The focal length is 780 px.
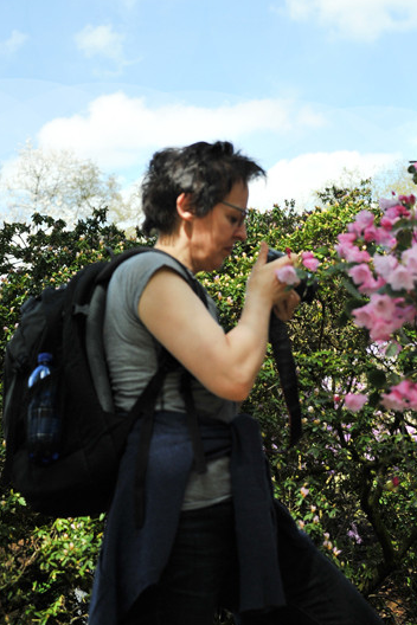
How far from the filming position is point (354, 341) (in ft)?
13.5

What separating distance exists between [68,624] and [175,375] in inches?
96.1

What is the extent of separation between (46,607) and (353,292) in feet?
9.47

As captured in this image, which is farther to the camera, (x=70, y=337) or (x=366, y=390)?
(x=366, y=390)

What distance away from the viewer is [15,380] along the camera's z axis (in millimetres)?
1880

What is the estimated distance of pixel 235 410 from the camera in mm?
1934

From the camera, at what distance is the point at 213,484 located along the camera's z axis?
1.78 meters

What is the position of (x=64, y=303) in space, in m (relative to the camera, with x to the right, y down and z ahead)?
(-0.34, -0.02, 1.85)

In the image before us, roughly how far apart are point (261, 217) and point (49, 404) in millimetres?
4410

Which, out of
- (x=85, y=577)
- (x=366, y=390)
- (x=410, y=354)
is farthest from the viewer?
(x=85, y=577)

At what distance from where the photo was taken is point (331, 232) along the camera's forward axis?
16.0ft

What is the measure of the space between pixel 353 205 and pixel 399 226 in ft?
11.7

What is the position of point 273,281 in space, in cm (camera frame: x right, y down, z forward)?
(15, -7, 184)

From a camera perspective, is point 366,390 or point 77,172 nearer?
point 366,390

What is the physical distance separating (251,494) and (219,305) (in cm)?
251

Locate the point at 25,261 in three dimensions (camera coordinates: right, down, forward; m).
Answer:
(-1.37, -0.39, 5.87)

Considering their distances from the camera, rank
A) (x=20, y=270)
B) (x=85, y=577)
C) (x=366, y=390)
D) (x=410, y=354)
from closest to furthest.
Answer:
(x=410, y=354) → (x=366, y=390) → (x=85, y=577) → (x=20, y=270)

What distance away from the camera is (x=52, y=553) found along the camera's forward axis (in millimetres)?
3657

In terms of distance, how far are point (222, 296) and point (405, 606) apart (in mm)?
1943

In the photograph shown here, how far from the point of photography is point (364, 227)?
6.42ft

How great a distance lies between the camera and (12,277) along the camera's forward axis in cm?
536

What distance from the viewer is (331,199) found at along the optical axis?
6.12 meters

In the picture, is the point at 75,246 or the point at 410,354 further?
the point at 75,246
